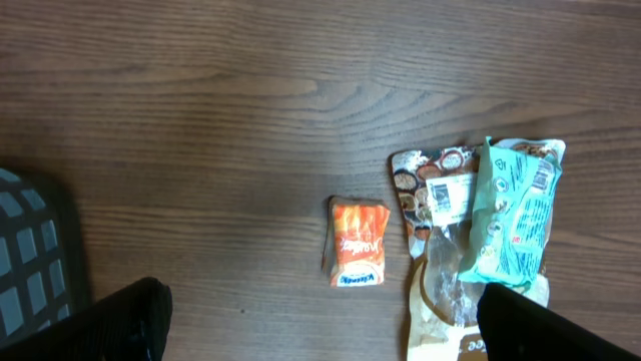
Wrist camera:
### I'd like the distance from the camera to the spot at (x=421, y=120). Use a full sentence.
The camera's distance to the spot at (x=421, y=120) comes out to 30 centimeters.

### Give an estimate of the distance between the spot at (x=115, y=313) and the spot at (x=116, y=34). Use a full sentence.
A string stretched from the spot at (x=115, y=313) to the spot at (x=116, y=34) would measure 28 centimeters.

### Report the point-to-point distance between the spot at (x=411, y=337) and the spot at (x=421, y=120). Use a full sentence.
The straight-line distance between the spot at (x=411, y=337) and the spot at (x=421, y=120) is 20 centimeters.

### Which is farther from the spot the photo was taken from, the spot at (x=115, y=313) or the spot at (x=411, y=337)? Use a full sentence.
Comparing the spot at (x=411, y=337) and the spot at (x=115, y=313), the more distant object is the spot at (x=411, y=337).

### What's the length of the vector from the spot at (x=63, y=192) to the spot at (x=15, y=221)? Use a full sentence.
Measured point to point, the spot at (x=63, y=192) and the spot at (x=15, y=221) are 8 centimeters apart.

